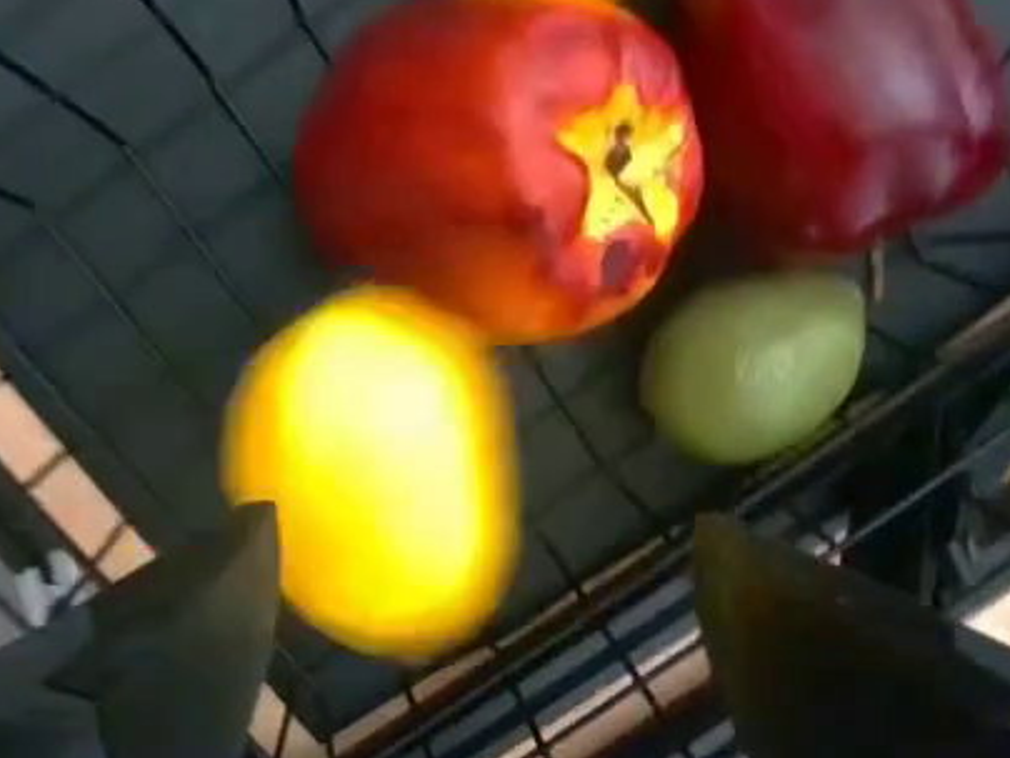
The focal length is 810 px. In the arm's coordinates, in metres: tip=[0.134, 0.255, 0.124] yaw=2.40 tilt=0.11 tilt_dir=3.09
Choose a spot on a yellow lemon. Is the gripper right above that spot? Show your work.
Yellow lemon: pixel (373, 469)
Where the gripper would land: (458, 438)
Error right in the image ≈ -0.016 m
Error up in the image ≈ -0.004 m
Image right, in the arm's axes = (cos(yaw), sin(yaw)) = (cos(2.40), sin(2.40)) = (-0.737, 0.675)
Image up, in the arm's axes = (-sin(yaw), cos(yaw)) = (-0.675, -0.737)
Move = error right * image right + error up * image up = -0.016 * (-0.737, 0.675) + (-0.004) * (-0.675, -0.737) = (0.014, -0.008) m
Target = tip + move = (0.134, 0.255) + (0.014, -0.008) = (0.148, 0.247) m
Length of the move = sqrt(0.014^2 + (-0.008)^2) = 0.016 m
Lined up (within 0.02 m)? 0.016 < 0.02, so yes
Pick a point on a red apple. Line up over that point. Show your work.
Red apple: pixel (496, 158)
Where the gripper would land: (458, 438)
Error right in the image ≈ 0.005 m
Error up in the image ≈ 0.049 m
Image right, in the arm's axes = (cos(yaw), sin(yaw)) = (cos(2.40), sin(2.40)) = (-0.737, 0.675)
Image up, in the arm's axes = (-sin(yaw), cos(yaw)) = (-0.675, -0.737)
Move = error right * image right + error up * image up = 0.005 * (-0.737, 0.675) + 0.049 * (-0.675, -0.737) = (-0.037, -0.033) m
Target = tip + move = (0.134, 0.255) + (-0.037, -0.033) = (0.097, 0.222) m
Length of the move = sqrt((-0.037)^2 + (-0.033)^2) = 0.050 m
Lined up to begin with (within 0.02 m)? 0.050 >= 0.02, so no
